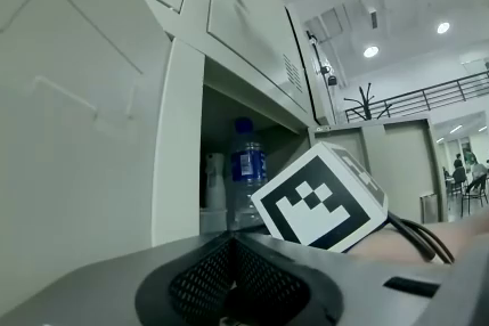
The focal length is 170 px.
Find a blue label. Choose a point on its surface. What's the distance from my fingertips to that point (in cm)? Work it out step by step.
Where the fingertips would meet: at (248, 222), depth ≈ 11.0 cm
Blue label: at (247, 164), depth ≈ 27.7 cm
Ahead = object depth - fingertip depth = 27.7 - 11.0 = 16.7 cm
Right of the fingertips ≈ 1.0 cm
Down from the fingertips ≈ -1.9 cm
Total distance = sqrt(ahead^2 + right^2 + down^2) = sqrt(16.7^2 + 1.0^2 + (-1.9)^2) = 16.8 cm
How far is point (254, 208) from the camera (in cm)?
26.9
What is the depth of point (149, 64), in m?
0.086
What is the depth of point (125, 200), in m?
0.063
